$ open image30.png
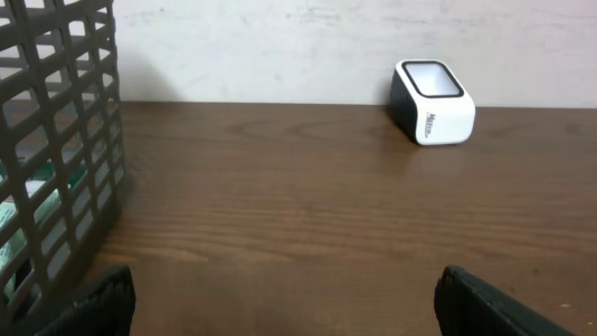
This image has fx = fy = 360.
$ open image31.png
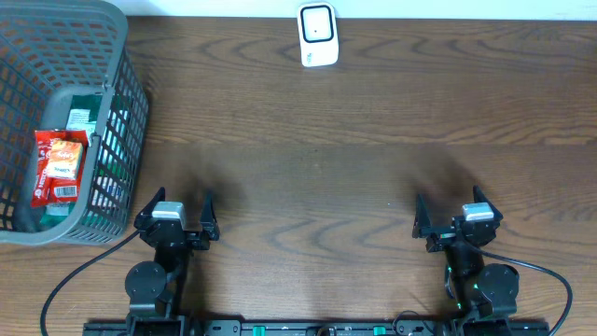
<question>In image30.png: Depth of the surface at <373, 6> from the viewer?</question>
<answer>About 0.545m.</answer>
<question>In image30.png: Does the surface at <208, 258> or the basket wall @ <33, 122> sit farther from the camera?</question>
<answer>The surface at <208, 258>.</answer>
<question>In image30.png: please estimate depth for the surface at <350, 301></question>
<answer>About 0.291m.</answer>
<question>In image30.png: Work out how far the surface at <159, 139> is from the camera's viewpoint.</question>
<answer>About 0.488m.</answer>
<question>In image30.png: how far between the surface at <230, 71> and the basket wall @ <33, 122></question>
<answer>About 0.414m.</answer>
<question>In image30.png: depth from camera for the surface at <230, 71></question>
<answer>About 0.582m.</answer>
